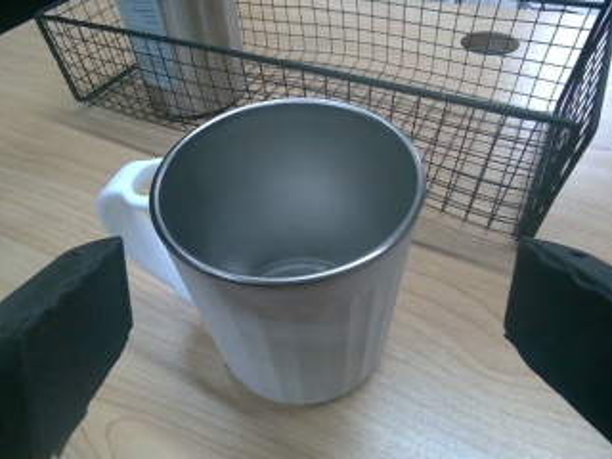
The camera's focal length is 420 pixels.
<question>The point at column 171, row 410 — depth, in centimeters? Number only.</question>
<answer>18.2</answer>
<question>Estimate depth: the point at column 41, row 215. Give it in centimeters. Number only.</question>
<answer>27.0</answer>
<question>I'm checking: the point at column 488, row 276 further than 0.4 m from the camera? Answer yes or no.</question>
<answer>No</answer>
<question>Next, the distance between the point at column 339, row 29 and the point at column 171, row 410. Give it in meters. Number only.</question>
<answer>0.396</answer>
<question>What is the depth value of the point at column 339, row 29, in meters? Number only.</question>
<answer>0.434</answer>
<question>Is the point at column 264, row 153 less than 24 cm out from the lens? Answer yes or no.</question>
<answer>Yes</answer>
